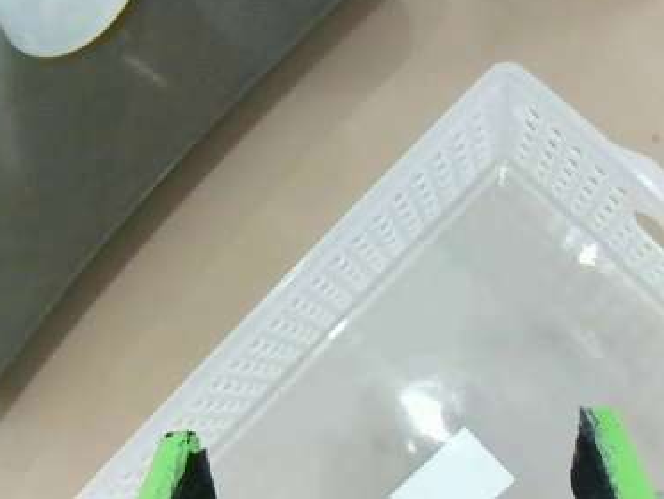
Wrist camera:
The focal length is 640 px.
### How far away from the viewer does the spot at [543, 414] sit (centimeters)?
Estimated at 28.7 cm.

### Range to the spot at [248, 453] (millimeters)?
About 315 mm.

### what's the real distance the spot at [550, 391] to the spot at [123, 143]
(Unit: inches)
They're about 10.7 in apart.

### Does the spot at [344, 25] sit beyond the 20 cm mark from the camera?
yes

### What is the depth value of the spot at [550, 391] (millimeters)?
I'd estimate 289 mm.

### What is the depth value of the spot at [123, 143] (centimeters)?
The depth is 36.4 cm.

